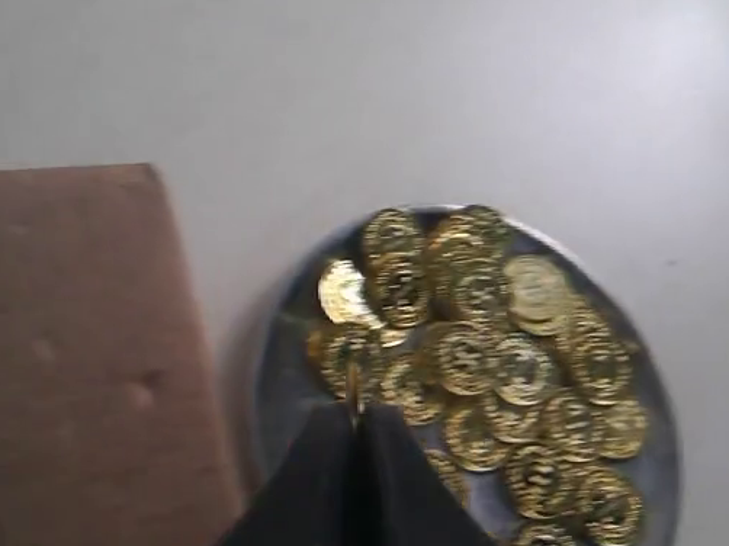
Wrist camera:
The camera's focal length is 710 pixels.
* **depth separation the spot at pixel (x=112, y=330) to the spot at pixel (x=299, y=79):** 7 inches
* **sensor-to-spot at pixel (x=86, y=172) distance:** 8 inches
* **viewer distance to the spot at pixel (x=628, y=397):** 14 inches
